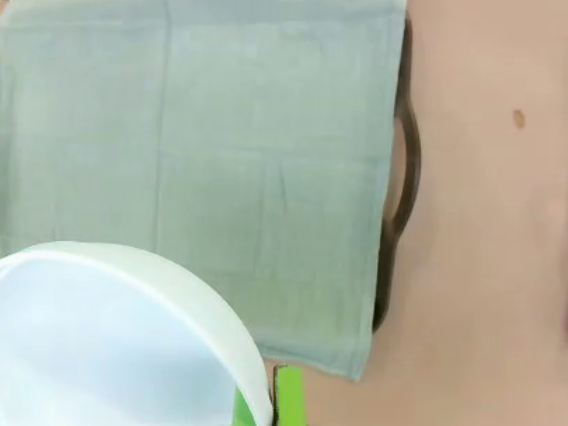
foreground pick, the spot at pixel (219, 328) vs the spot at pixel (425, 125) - The spot at pixel (219, 328)
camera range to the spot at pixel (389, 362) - 43.2 centimetres
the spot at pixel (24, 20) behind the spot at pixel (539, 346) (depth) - 8.3 centimetres
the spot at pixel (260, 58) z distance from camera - 42.6 centimetres
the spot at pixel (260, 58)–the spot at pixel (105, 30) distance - 16.0 centimetres
